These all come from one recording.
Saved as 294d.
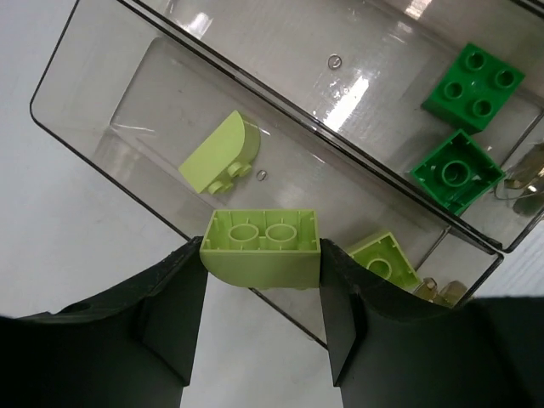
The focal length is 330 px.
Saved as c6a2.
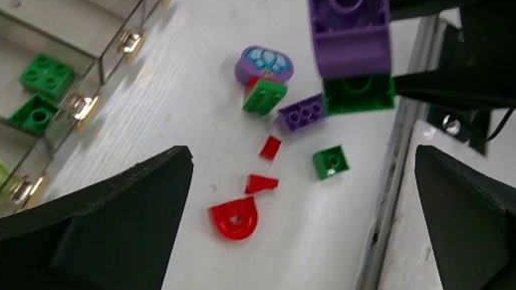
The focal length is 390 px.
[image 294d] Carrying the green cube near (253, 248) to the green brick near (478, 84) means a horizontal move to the right in the frame.
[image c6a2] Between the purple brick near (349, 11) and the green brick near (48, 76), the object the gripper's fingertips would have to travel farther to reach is the green brick.
